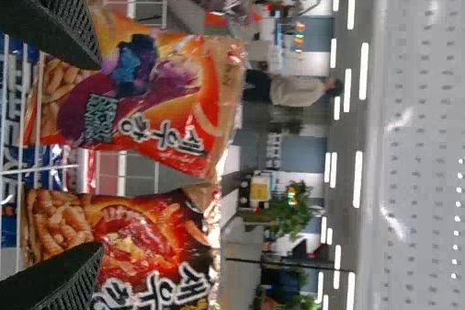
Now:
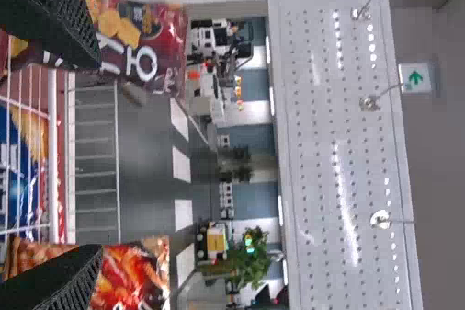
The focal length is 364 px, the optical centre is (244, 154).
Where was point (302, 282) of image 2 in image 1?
[375, 278]
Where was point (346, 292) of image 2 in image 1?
[432, 299]
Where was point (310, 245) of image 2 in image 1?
[392, 232]
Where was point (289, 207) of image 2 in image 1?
[371, 182]
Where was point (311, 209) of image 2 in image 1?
[401, 188]
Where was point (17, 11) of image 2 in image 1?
on the gripper
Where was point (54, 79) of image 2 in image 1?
out of view
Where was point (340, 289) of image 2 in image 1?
[424, 293]
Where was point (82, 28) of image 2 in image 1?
on the gripper
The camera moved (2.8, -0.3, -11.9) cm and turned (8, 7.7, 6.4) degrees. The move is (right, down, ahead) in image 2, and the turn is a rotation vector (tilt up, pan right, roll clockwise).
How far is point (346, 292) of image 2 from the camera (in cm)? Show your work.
In image 1: (432, 299)
Lens distortion: small
Without the rotation = (432, 299) rotated by (-8, -7.7, -6.4) degrees = (401, 330)
Disparity in x = 401 − 346 = 55 px
Pixels from centre = 401 − 244 = 157 px
Depth = (focal length × move right − pixels from centre × move ahead) / disparity = (364 × 2.8 − 157 × (-11.9)) / 55 = (1019.2 − (-1868.3)) / 55 = 2887.5 / 55 = 52.5 cm
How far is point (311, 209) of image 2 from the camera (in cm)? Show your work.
In image 1: (401, 188)
Lens distortion: small
Without the rotation = (401, 188) rotated by (-8, -7.7, -6.4) degrees = (354, 223)
Disparity in x = 354 − 311 = 43 px
Pixels from centre = 354 − 244 = 110 px
Depth = (focal length × move right − pixels from centre × move ahead) / disparity = (364 × 2.8 − 110 × (-11.9)) / 43 = (1019.2 − (-1309)) / 43 = 2328.2 / 43 = 54.1 cm
